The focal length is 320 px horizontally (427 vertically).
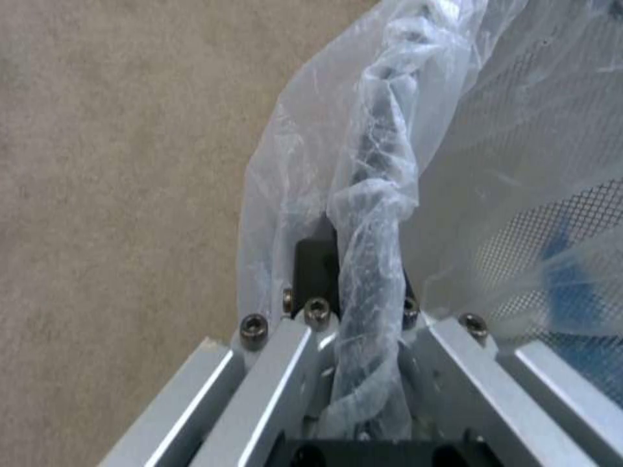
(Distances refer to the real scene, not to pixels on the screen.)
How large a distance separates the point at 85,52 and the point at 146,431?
62.1cm

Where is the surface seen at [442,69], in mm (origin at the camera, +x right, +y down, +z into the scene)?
(47, -46, 114)

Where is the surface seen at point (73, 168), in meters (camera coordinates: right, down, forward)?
(-0.339, -0.072, 0.440)

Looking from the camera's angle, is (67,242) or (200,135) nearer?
(67,242)

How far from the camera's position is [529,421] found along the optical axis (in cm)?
6.4

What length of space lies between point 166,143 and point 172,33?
188mm

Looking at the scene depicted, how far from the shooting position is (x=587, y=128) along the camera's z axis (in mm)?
175

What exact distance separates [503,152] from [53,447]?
1.522ft

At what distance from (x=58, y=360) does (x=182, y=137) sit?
0.27m

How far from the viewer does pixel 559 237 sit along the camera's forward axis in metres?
0.20

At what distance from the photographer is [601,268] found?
187 millimetres

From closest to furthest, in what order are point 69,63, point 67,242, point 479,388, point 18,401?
1. point 479,388
2. point 18,401
3. point 67,242
4. point 69,63

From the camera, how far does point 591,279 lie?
0.627 ft

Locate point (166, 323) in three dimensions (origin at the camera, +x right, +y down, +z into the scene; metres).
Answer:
(-0.183, 0.081, 0.394)

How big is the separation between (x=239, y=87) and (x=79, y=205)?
0.28 m

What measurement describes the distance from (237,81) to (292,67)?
0.10 metres

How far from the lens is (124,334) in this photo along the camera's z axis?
0.38m

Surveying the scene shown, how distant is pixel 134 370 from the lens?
1.209 ft

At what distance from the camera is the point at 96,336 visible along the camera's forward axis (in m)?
0.37

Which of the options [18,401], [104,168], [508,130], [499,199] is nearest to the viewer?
[508,130]

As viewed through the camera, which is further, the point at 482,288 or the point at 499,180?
the point at 482,288

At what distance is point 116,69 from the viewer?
0.51 meters
